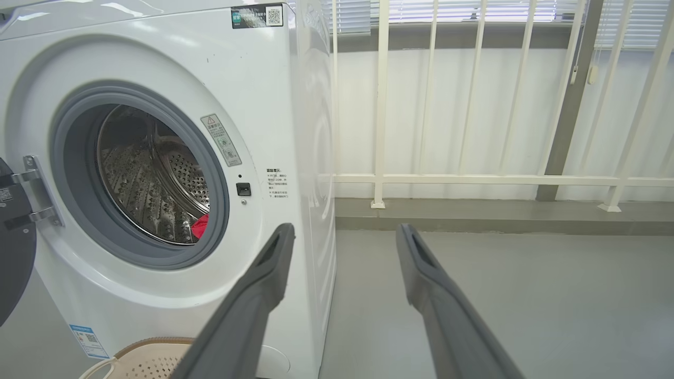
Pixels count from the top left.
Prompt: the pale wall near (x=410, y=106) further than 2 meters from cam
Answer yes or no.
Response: no

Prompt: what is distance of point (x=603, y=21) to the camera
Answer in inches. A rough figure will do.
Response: It's 36 inches away.

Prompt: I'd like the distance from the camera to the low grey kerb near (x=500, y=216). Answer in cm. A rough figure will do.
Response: Depth: 107 centimeters.

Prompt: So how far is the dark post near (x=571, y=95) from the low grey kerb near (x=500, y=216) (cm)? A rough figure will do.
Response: Best guess: 59 centimeters.

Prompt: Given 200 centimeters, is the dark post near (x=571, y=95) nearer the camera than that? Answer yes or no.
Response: yes

